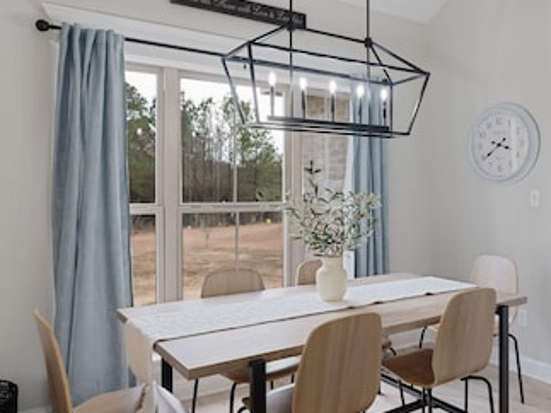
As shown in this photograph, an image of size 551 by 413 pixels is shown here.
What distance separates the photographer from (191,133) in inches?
133

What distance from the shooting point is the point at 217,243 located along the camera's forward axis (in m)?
3.49

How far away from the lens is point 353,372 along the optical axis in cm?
184

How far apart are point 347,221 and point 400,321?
552 mm

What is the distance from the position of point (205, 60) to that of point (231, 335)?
6.42 feet

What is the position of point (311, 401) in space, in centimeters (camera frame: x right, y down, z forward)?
(13, 68, 176)

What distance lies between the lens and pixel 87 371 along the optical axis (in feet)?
9.26

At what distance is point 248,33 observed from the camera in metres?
3.35

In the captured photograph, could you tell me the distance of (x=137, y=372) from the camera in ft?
6.98

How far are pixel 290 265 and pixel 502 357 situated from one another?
1.71 meters

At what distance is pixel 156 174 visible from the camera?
327 cm

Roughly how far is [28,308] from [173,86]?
1.54 metres

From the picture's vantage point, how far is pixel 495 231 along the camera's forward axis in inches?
142

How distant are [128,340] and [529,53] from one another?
10.2 ft

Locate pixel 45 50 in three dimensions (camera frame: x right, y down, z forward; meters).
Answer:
(-1.23, -0.85, 2.81)

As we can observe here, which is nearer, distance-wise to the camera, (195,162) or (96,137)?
(96,137)

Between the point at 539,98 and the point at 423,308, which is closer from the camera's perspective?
the point at 423,308

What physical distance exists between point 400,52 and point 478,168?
115cm

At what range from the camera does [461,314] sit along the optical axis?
6.88 feet

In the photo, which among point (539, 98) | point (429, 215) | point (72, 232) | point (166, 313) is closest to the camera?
point (166, 313)

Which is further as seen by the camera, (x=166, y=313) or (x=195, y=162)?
(x=195, y=162)

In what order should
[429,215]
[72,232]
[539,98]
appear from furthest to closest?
1. [429,215]
2. [539,98]
3. [72,232]

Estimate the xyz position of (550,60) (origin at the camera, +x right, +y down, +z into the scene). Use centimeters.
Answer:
(186, -99, 318)
